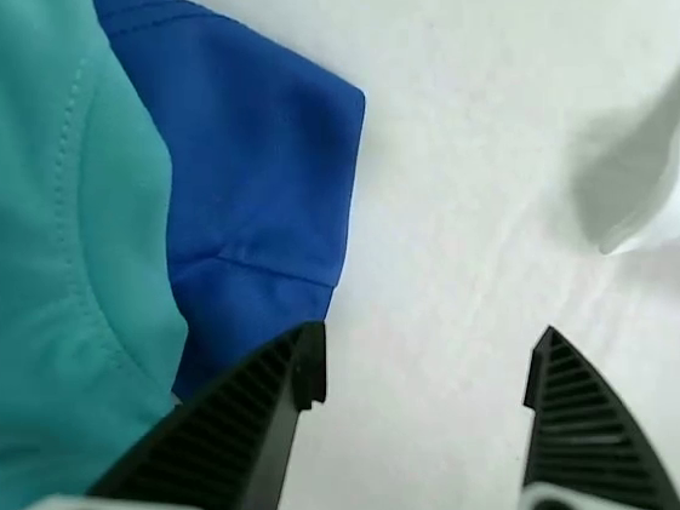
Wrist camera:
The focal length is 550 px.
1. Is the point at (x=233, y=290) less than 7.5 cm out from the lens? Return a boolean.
False
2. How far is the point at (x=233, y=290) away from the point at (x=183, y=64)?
6.6 cm
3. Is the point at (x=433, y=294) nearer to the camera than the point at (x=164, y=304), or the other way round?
The point at (x=164, y=304)
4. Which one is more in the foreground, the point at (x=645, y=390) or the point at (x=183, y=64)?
The point at (x=183, y=64)
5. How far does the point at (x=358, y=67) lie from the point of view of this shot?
16.3 cm
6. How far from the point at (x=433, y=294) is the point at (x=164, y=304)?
8.7 cm
